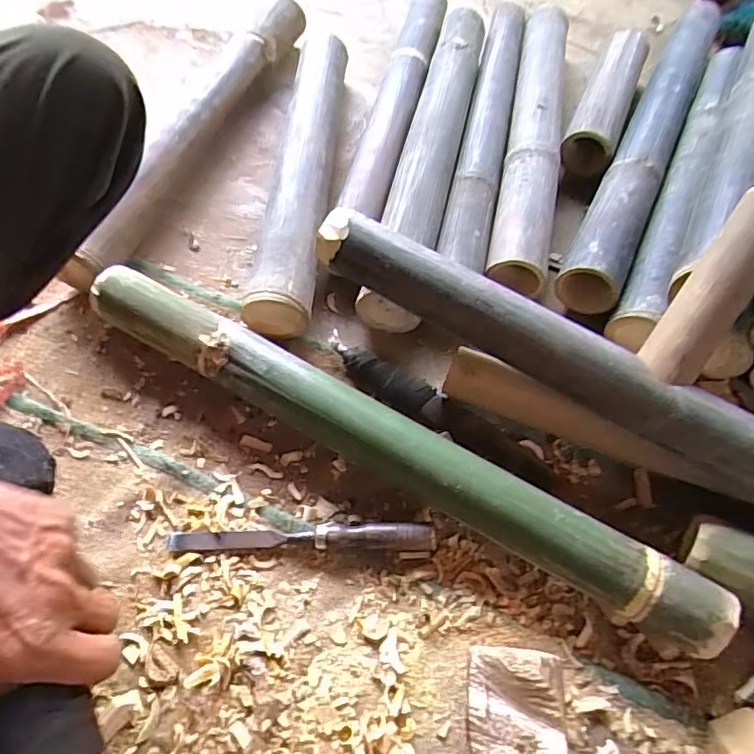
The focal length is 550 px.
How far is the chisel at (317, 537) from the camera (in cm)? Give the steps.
Opposite edges: (167, 538), (436, 537)
True size ≈ 24.8 cm
Size in the image = √((436 − 167)² + (538 − 537)²) = 269 px
Depth = focal length × true size / size in the image = 550 × 24.8 / 269 = 50.7 cm
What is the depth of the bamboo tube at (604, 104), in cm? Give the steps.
Opposite edges: (635, 29), (577, 176)
True size ≈ 24.0 cm
Size in the image = √((635 − 577)² + (176 − 29)²) = 158 px
Depth = focal length × true size / size in the image = 550 × 24.0 / 158 = 83.5 cm
